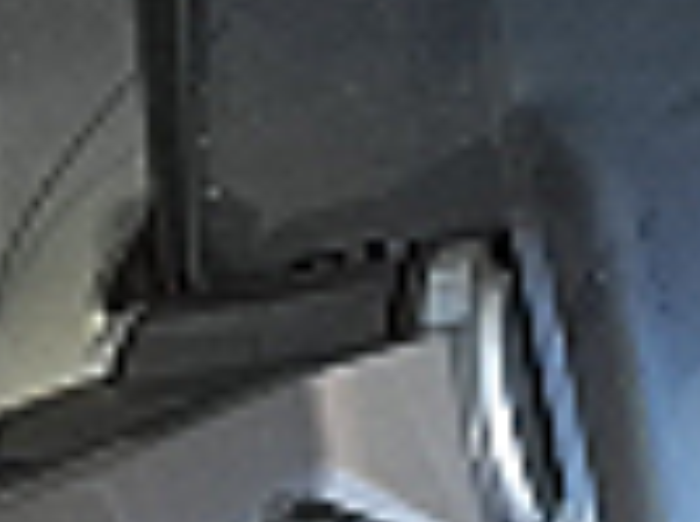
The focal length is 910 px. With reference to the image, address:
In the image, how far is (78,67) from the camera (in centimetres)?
50.7

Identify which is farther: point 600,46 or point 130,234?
point 130,234

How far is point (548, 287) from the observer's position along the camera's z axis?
363 mm

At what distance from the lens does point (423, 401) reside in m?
0.293

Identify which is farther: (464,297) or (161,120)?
(161,120)

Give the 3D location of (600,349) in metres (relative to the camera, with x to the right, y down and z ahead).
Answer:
(0.107, 0.038, 0.385)

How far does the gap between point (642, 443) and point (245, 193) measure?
0.784ft

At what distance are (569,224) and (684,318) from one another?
0.062m

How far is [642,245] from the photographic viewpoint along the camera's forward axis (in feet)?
1.253

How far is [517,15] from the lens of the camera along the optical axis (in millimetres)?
410

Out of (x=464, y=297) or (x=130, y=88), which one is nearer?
(x=464, y=297)

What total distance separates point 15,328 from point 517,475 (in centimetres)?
30.9

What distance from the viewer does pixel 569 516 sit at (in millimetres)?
366

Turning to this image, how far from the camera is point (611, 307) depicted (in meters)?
0.385

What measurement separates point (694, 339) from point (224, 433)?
0.239 meters

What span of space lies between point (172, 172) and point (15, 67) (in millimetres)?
118

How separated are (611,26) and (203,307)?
0.703ft

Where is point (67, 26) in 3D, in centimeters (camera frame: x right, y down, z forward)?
(-15.7, -13.2, 51.1)

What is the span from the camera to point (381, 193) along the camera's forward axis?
46.0cm

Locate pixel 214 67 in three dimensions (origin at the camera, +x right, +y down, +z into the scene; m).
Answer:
(-0.075, -0.109, 0.511)

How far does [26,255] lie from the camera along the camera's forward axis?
514mm
